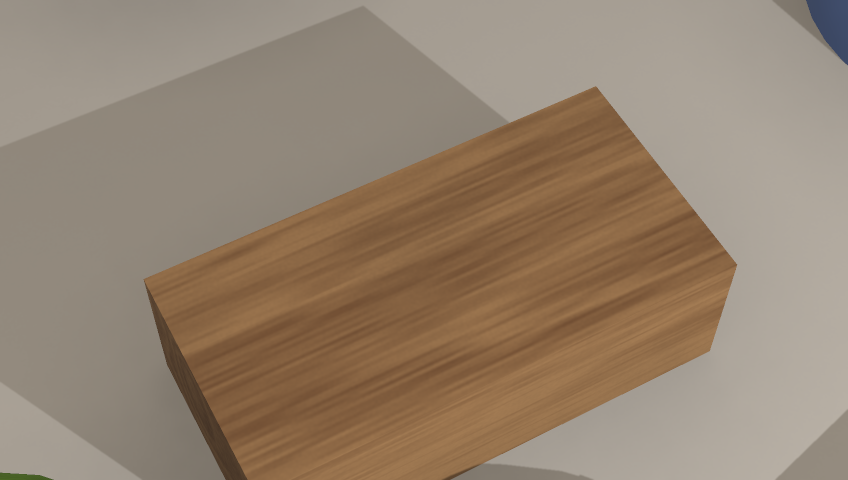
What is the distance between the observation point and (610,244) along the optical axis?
29.5cm

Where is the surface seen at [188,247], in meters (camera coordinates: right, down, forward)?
(-0.053, 0.002, 0.334)

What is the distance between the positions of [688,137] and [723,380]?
6.5cm

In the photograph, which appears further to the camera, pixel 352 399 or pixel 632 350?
pixel 632 350

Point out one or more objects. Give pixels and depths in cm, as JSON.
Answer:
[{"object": "block", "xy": [445, 306], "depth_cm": 28.6}]

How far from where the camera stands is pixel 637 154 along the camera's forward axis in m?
0.308

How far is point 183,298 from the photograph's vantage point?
0.287m

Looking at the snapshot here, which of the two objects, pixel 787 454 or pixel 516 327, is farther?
pixel 787 454

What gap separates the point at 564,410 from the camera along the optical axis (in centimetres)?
30.5

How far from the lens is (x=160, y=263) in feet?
1.089

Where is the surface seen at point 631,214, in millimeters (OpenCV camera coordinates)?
(41, -5, 299)

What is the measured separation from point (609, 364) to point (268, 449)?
7.2cm

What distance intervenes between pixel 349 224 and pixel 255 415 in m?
0.046

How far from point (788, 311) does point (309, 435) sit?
0.379ft

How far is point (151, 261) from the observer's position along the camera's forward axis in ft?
1.090

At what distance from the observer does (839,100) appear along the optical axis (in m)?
0.359

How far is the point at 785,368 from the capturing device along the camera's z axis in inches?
12.49
